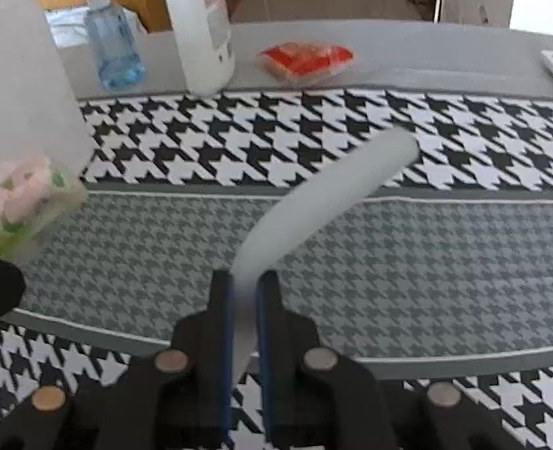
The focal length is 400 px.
| more distant: the point at (386, 200) or the point at (274, 18) | The point at (274, 18) |
| est. distance the point at (189, 191) to the point at (274, 18) | 237.4 centimetres |
| the point at (386, 200) distance from the point at (498, 120) | 14.4 centimetres |
| distance between the point at (223, 153) and the point at (549, 377) | 25.9 centimetres |
| the point at (223, 153) z-depth | 29.1 centimetres |
| the point at (317, 12) distance from lens | 229.1 centimetres |
| the point at (189, 191) z distance from camera | 26.8 centimetres |
| the point at (549, 377) or the point at (498, 120) farther away | The point at (498, 120) |
